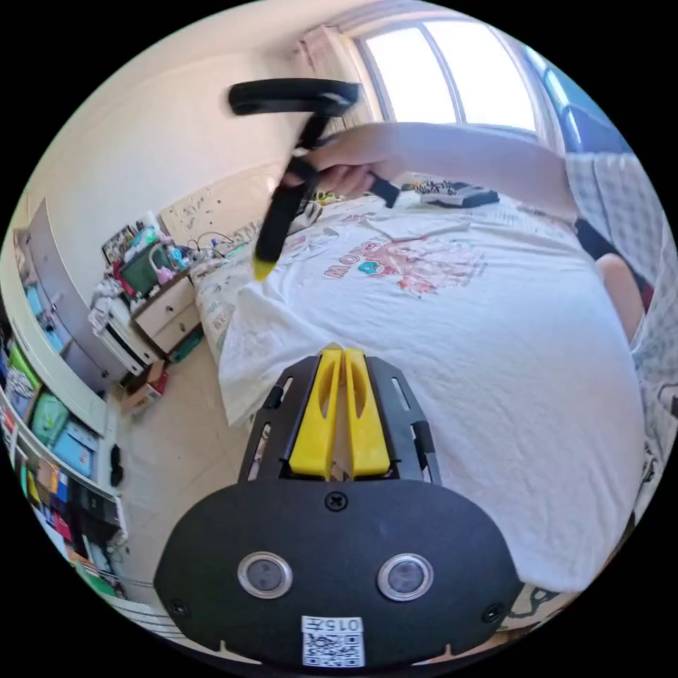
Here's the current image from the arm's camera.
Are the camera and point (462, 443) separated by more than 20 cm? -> no
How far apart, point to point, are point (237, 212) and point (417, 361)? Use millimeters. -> That's roughly 2109 mm.
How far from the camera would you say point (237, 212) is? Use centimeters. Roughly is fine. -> Somewhere near 148 cm.
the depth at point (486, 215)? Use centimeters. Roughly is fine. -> It's 42 cm away.
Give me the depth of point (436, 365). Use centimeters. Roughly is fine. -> That's 15 cm.
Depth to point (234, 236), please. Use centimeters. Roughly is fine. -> Approximately 117 cm.
